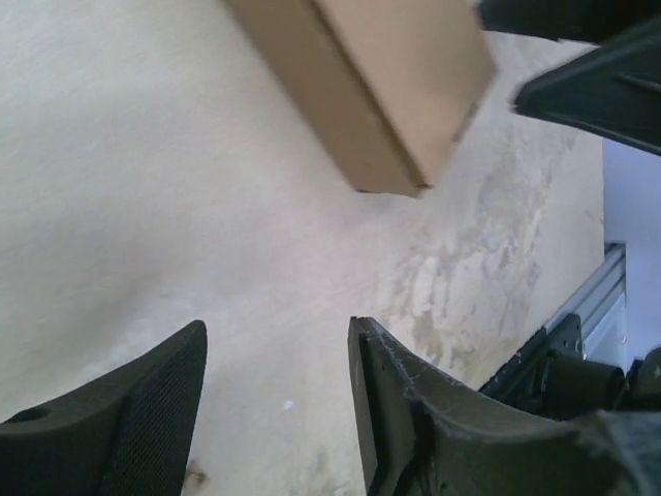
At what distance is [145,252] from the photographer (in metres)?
0.173

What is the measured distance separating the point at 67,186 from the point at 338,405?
183mm

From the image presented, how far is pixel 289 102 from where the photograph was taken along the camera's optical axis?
8.63 inches

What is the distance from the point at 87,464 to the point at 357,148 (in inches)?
7.26

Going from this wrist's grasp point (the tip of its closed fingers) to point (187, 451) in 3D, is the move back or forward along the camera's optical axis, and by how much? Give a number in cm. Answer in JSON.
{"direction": "back", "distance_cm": 2.8}

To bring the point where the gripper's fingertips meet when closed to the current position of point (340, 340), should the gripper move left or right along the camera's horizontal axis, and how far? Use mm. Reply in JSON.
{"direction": "right", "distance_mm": 21}

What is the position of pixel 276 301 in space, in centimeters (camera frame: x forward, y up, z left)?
(22.1, -2.7, 2.7)

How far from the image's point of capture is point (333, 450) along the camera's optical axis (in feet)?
0.840

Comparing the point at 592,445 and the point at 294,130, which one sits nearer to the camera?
the point at 592,445

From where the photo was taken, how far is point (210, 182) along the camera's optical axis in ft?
0.627

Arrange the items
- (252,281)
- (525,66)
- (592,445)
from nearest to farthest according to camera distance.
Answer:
(592,445) < (252,281) < (525,66)

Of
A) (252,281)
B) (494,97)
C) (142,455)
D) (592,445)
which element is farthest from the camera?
(494,97)

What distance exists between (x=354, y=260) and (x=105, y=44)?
162 millimetres

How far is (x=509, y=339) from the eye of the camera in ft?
1.351

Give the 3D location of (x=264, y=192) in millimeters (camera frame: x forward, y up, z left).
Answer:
(212, 26, 32)

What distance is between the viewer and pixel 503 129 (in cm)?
37.6

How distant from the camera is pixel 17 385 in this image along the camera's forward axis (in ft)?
0.473

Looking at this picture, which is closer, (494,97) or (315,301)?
(315,301)

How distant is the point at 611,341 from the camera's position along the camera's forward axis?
61.3 centimetres

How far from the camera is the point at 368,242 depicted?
0.266m

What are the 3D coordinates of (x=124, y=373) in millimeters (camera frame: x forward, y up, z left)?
(92, -27, 44)

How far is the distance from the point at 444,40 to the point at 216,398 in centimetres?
20.1

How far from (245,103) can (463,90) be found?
0.367 feet

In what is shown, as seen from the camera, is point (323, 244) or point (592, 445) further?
point (323, 244)

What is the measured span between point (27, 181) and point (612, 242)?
707mm

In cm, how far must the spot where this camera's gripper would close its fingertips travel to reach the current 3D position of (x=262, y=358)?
7.8

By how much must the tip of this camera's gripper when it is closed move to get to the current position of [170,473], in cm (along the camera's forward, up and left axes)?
(-4.4, -2.9, 2.3)
